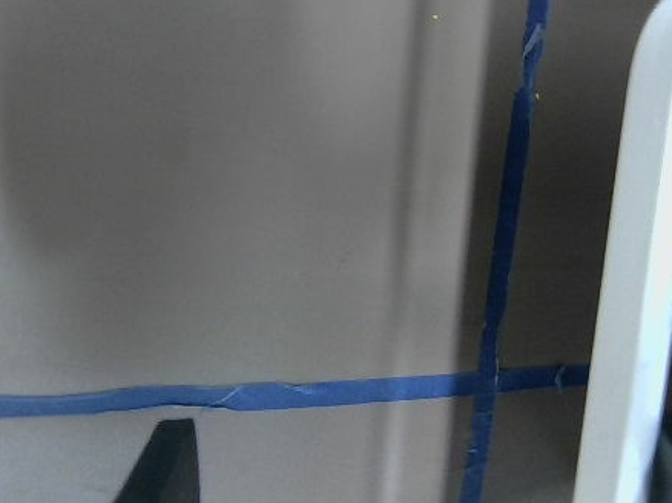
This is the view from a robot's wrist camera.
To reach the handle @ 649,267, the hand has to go right.
